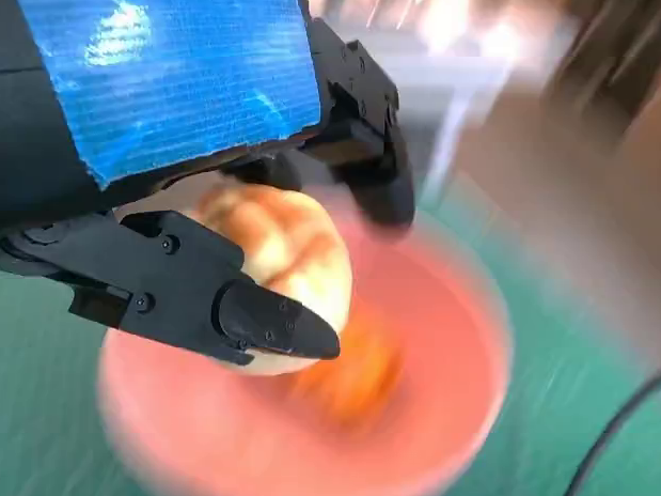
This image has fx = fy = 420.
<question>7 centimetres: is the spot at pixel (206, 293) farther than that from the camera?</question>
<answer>yep</answer>
